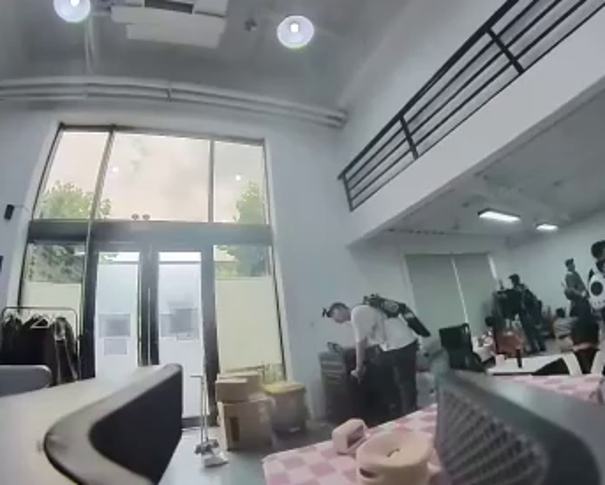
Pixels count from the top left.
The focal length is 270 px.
Where in the image can you see a tan box? (Use NOT_FOUND if it's out of view.) (394, 470)
How much distance separates the camera from point (122, 37) in meters? Leave out the unit. 3.21
Any idea how far point (113, 260) is from point (261, 238) in meters? Leave out the unit. 2.12
